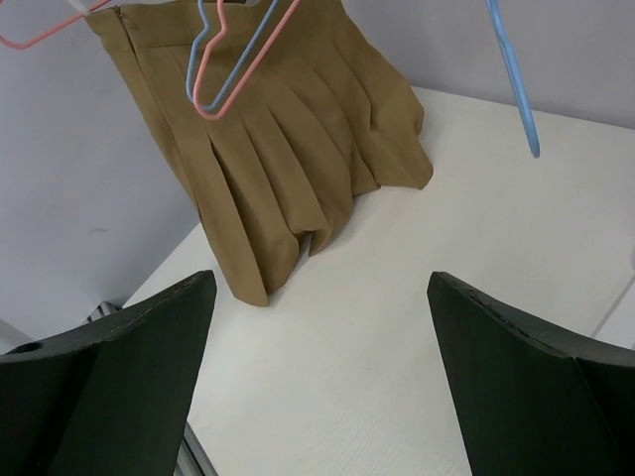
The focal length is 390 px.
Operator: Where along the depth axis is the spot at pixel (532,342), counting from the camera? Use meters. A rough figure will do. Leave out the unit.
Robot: 0.08
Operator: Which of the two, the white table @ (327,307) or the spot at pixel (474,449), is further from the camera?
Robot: white table @ (327,307)
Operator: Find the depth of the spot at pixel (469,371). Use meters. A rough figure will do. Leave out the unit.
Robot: 0.11
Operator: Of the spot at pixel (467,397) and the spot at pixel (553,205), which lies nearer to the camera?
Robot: spot at pixel (467,397)
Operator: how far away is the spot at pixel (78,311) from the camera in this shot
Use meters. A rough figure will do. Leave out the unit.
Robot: 0.83
